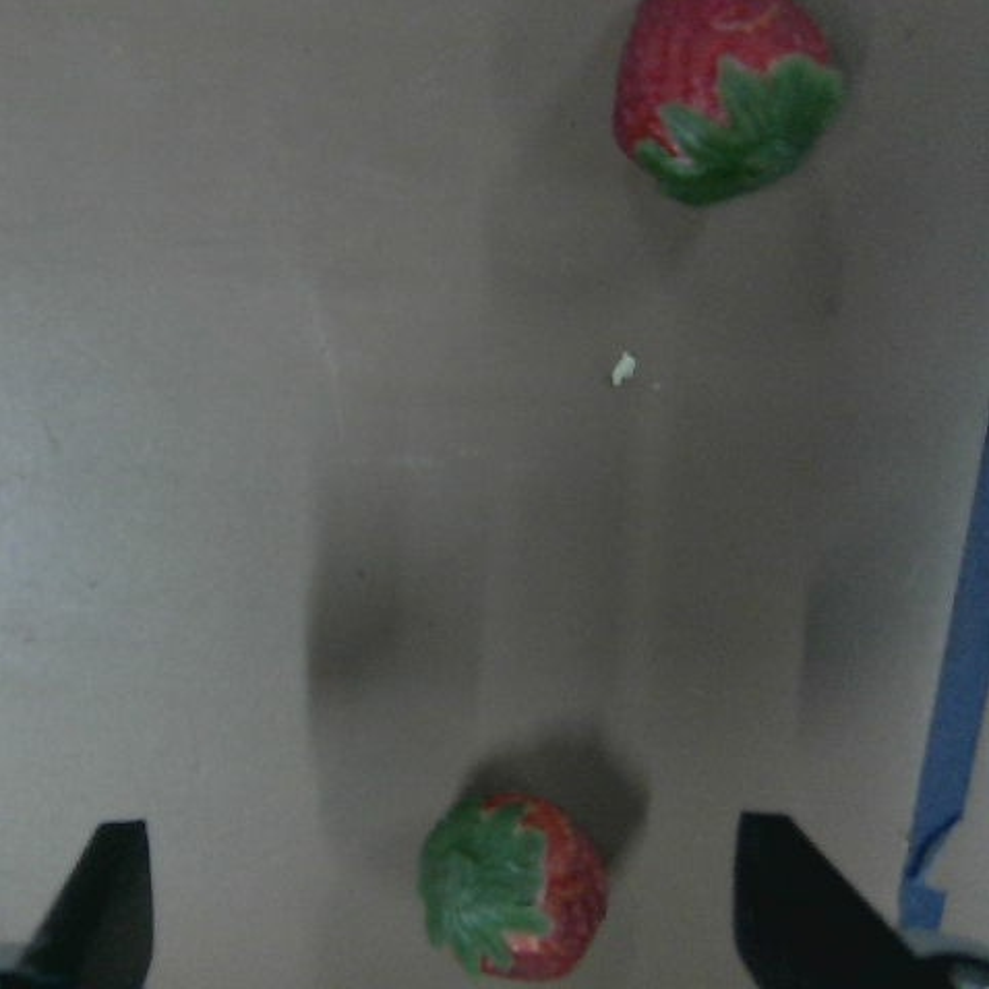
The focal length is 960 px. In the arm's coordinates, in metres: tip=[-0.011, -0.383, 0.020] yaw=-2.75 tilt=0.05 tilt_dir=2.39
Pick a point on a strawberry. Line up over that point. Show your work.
Strawberry: pixel (731, 87)
Where the gripper would land: (426, 773)
Offset right in the image ≈ 0.040 m
Offset up in the image ≈ 0.116 m
Image right, in the arm's axes = (cos(yaw), sin(yaw)) = (cos(-2.75), sin(-2.75)) = (-0.924, -0.382)
Image up, in the arm's axes = (-sin(yaw), cos(yaw)) = (0.382, -0.924)
Move = offset right × image right + offset up × image up = 0.040 × (-0.924, -0.382) + 0.116 × (0.382, -0.924) = (0.007, -0.122) m
Target = tip + move = (-0.011, -0.383) + (0.007, -0.122) = (-0.004, -0.505) m
Length of the move = √(0.007² + (-0.122)²) = 0.122 m
Lined up before the move (within 0.02 m)? 0.122 ≥ 0.02, so no
